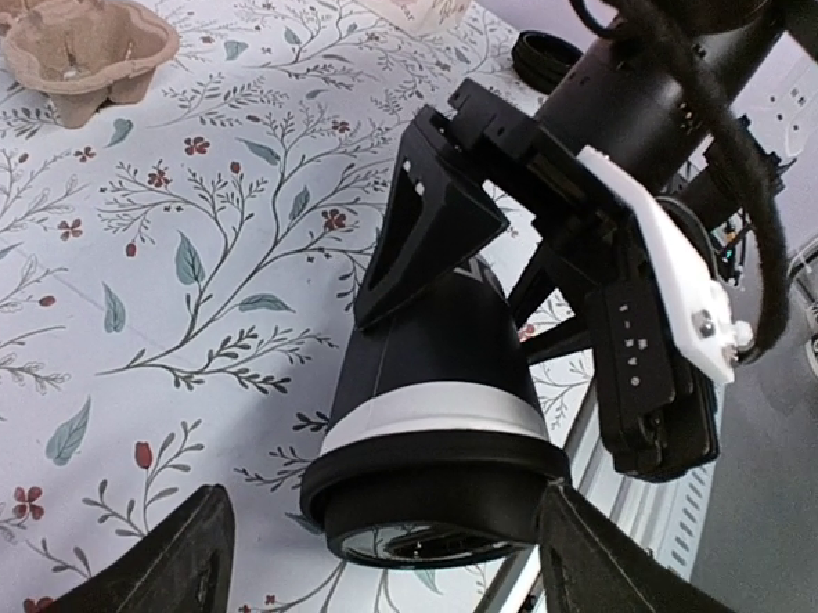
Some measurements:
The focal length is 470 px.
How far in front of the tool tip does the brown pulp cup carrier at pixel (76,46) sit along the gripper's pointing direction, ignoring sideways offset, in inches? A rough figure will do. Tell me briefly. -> 9 in forward.
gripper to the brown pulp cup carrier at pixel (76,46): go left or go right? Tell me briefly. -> Left, I think.
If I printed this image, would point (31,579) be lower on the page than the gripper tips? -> Yes.
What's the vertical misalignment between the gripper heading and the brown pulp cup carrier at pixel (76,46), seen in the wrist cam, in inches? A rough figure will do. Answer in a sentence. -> The brown pulp cup carrier at pixel (76,46) is 5 in up.
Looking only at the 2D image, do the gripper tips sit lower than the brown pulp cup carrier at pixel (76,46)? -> Yes.
